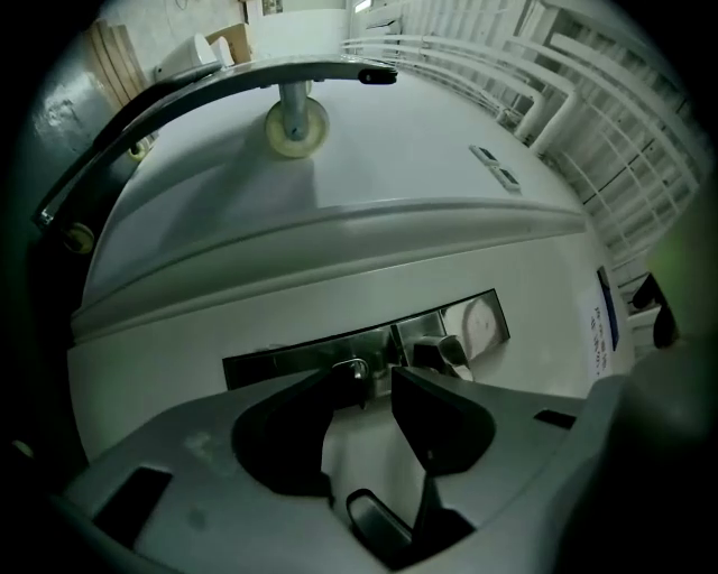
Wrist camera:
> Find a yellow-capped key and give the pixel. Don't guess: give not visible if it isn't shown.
not visible
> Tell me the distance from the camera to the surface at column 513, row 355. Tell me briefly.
Approximately 7 inches.
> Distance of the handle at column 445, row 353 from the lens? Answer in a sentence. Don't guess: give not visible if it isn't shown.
Its depth is about 4 inches.
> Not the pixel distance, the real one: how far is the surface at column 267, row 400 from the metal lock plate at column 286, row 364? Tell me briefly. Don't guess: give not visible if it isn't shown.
Roughly 3 inches.
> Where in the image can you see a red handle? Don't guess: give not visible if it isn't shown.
not visible
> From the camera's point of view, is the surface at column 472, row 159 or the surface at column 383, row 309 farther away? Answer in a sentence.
The surface at column 472, row 159 is deeper.
